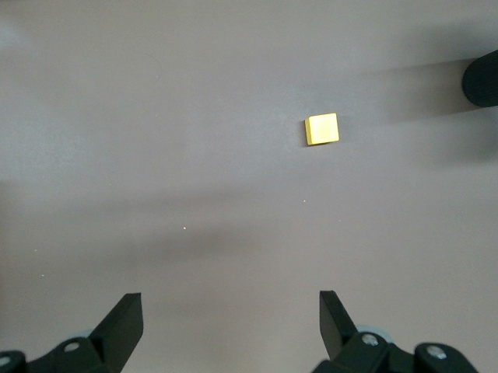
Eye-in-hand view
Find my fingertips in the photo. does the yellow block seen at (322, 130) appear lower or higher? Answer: higher
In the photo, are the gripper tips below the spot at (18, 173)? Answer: yes
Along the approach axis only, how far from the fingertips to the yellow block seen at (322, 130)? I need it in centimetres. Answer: 38.9 cm
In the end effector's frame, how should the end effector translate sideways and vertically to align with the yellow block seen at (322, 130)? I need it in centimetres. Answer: right 14.2 cm / up 11.8 cm
